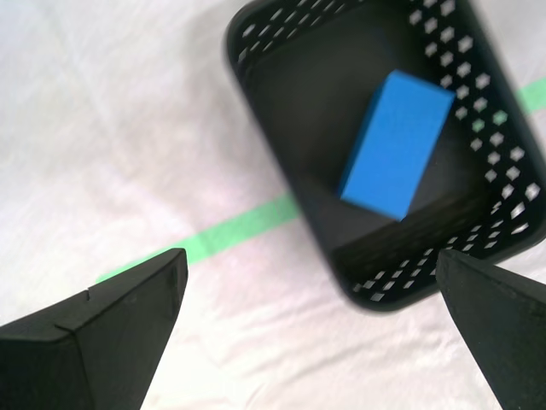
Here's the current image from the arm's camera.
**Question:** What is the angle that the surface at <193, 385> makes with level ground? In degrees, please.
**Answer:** 0

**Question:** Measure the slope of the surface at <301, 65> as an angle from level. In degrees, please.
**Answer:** 0

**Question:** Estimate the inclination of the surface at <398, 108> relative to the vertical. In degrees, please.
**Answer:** 89

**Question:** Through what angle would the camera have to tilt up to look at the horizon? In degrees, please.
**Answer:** 86

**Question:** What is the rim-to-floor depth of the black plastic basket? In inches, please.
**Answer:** 2.1

